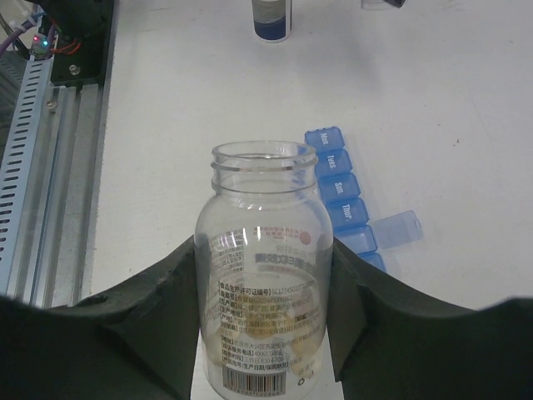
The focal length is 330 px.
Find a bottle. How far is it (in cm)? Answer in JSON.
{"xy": [263, 235], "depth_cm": 10.3}
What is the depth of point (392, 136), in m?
0.370
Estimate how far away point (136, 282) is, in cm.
8.9
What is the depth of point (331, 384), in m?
0.280
